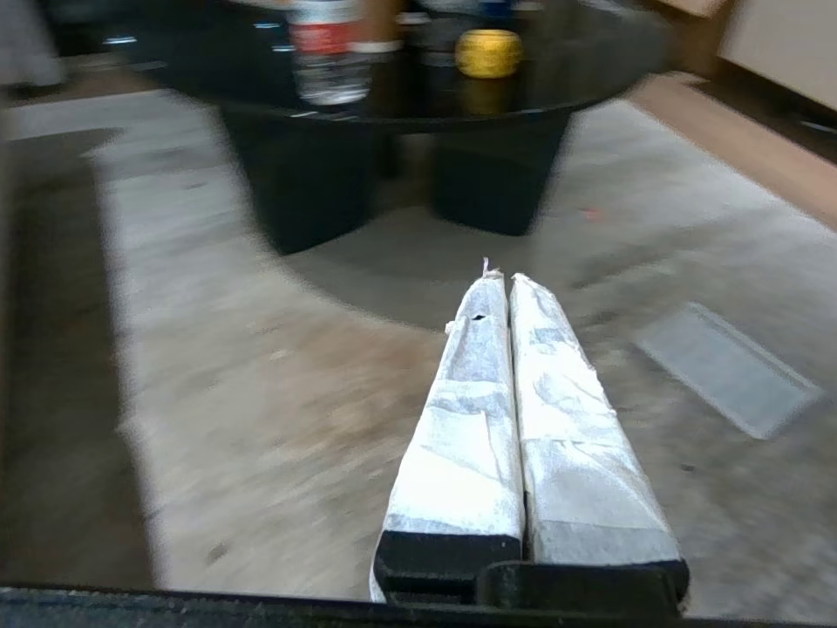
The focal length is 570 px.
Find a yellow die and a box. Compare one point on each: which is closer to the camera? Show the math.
Yellow die: pixel (488, 49), depth ≈ 74.3 cm
Box: pixel (697, 33), depth ≈ 190.5 cm
Comparison: 74.3 < 190.5
Closer: yellow die
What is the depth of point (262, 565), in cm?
72.6
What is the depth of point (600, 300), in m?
1.11
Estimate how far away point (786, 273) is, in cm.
120.4
